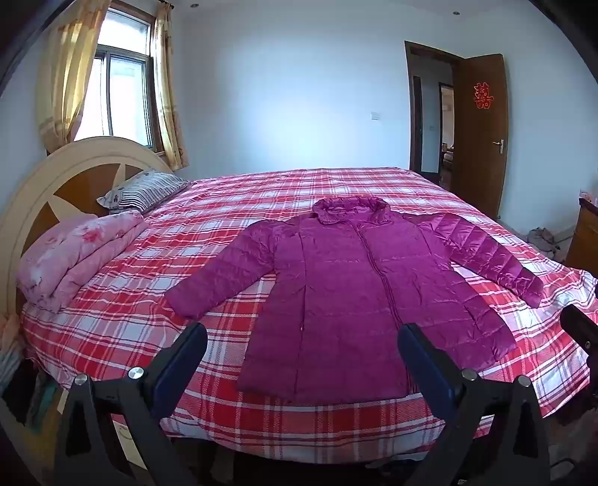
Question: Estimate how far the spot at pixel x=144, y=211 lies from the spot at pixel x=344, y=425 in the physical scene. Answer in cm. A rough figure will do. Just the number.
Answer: 126

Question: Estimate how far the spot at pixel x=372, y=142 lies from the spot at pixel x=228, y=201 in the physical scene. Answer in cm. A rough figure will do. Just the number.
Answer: 200

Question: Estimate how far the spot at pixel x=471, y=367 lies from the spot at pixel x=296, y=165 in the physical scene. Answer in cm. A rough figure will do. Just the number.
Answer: 250

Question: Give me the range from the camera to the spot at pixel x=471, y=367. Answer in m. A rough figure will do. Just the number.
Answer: 0.25

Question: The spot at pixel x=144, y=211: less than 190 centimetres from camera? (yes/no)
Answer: yes

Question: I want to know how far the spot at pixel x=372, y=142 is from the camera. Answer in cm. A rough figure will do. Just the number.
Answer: 229

